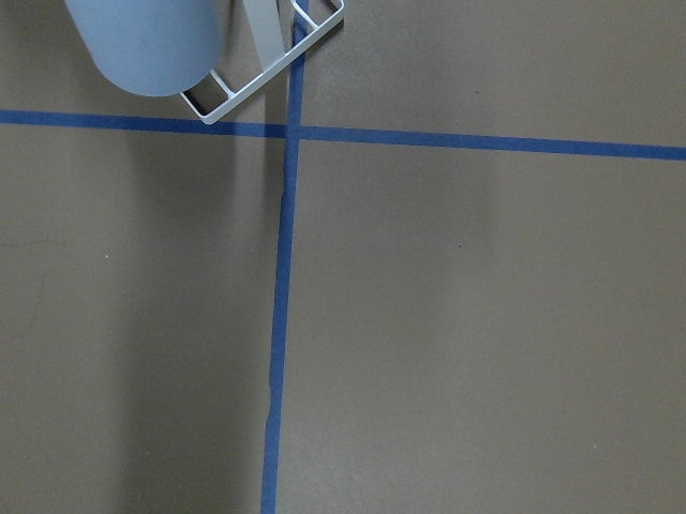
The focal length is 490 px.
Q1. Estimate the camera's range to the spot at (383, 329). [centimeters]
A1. Approximately 35.4 cm.

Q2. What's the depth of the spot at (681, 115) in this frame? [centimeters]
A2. Somewhere near 37.0 cm.

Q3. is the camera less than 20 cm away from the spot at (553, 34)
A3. no

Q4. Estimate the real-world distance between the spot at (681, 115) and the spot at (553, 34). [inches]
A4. ~4.5 in

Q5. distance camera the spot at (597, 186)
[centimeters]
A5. 36.5 cm.

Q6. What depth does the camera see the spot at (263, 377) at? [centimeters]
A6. Roughly 35.0 cm from the viewpoint.

